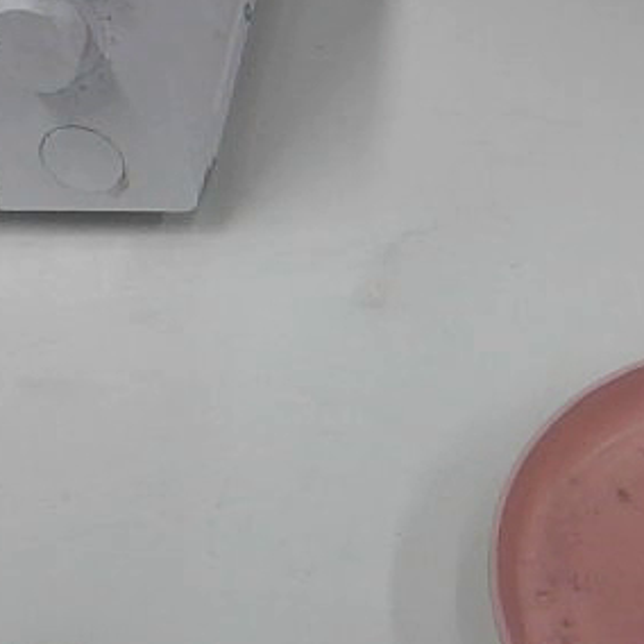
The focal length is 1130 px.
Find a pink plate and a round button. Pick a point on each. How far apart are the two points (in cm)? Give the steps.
Pink plate: at (631, 495), depth: about 41.8 cm
Round button: at (80, 159), depth: about 49.7 cm
Gap in the image plane: about 26.6 cm
Depth gap = 49.7 - 41.8 = 7.9 cm
Straight-line distance = sqrt(gap in the image plane^2 + depth gap^2) = sqrt(26.6^2 + 7.9^2) = 27.7 cm
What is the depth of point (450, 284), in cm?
50.6
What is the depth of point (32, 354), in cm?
48.6
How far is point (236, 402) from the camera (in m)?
0.465
